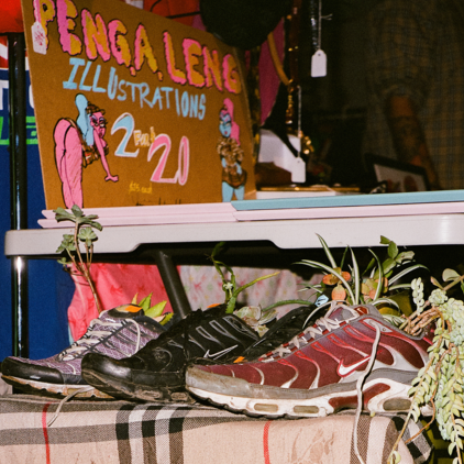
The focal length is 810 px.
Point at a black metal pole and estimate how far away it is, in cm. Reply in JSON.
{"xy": [19, 190], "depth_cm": 138.1}
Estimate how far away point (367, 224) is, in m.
1.031
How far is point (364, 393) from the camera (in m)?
0.928
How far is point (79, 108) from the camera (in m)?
1.421
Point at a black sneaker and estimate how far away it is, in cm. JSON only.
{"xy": [170, 358], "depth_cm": 103.7}
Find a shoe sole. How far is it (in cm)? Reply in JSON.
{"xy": [297, 399], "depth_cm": 92.0}
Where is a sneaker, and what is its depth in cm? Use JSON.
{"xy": [320, 369], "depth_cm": 94.1}
